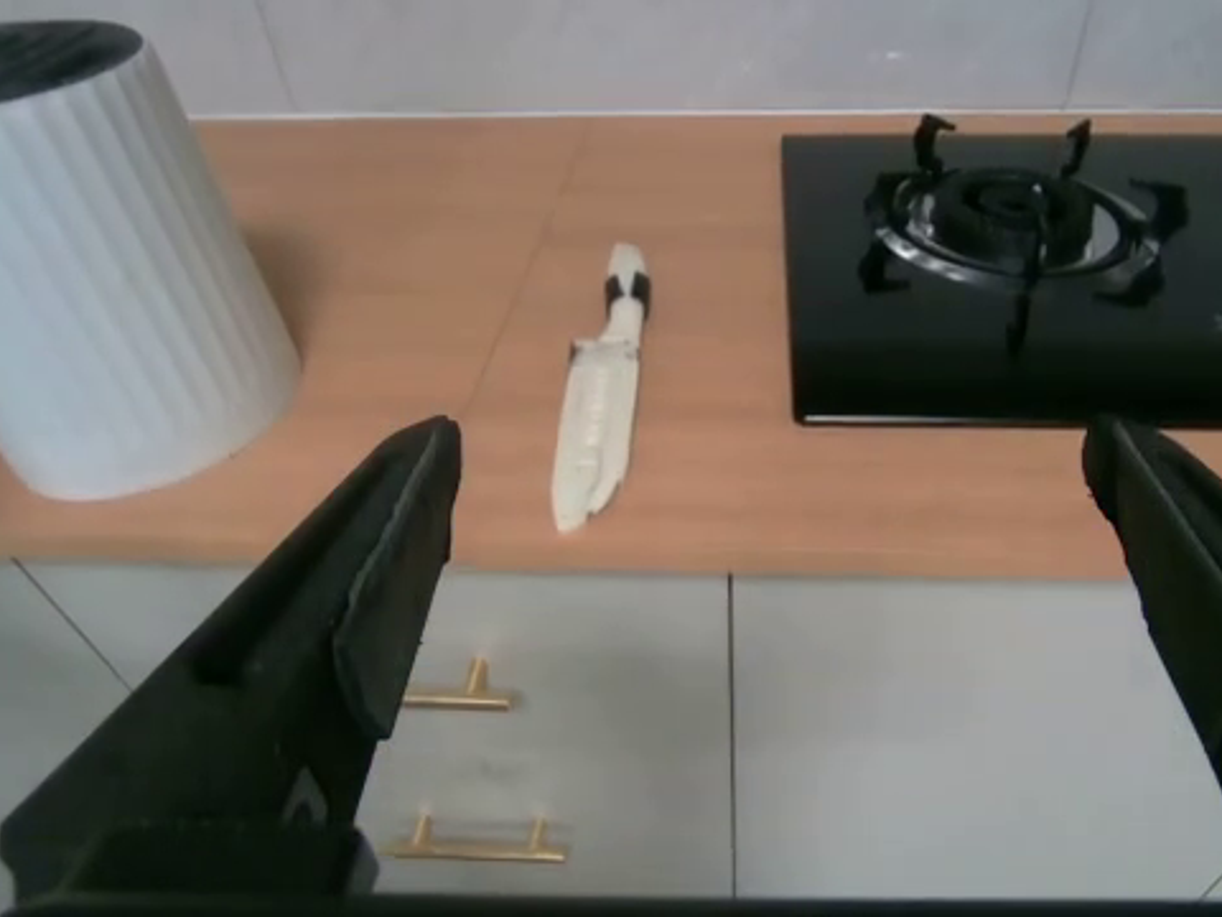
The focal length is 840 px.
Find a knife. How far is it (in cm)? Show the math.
Position in the image: (599, 393)
Edge pixels: (566, 383), (637, 393)
Span in the image = √((637 - 566)² + (393 - 383)²) = 72 px
Real span ≈ 4.1 cm
Distance = focal length · real span / span in the image = 840 · 4.1 / 72 = 47.8 cm
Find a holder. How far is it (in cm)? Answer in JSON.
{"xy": [77, 258], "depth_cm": 37.6}
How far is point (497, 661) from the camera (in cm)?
52.9
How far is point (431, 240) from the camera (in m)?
0.62
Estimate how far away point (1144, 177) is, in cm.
68.7
